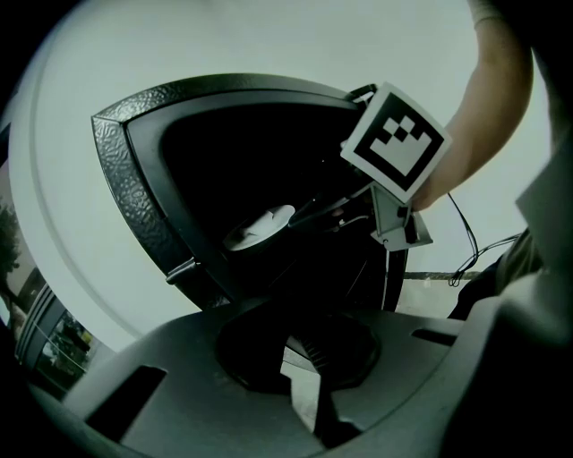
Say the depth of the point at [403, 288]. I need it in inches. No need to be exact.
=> 28 inches.
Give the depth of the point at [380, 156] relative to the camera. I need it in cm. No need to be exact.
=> 8 centimeters.
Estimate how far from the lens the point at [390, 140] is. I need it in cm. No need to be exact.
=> 7 centimeters.
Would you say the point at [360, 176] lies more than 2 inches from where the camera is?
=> Yep.
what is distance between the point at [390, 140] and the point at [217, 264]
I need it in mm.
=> 138 millimeters.
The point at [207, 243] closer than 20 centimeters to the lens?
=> Yep.
